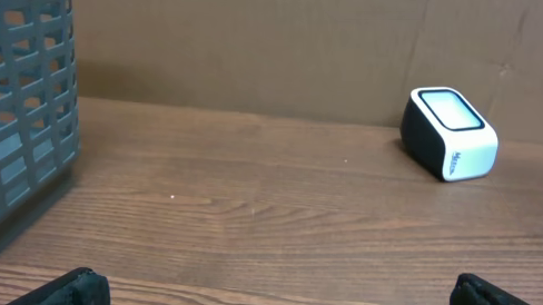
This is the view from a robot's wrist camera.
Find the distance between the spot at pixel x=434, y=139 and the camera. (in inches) 18.5
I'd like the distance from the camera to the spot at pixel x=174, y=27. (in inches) 23.5
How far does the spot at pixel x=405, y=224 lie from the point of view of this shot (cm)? 39.0
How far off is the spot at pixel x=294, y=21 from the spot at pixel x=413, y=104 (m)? 0.222
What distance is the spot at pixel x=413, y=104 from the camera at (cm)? 50.1
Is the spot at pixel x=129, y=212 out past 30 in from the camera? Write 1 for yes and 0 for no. 0
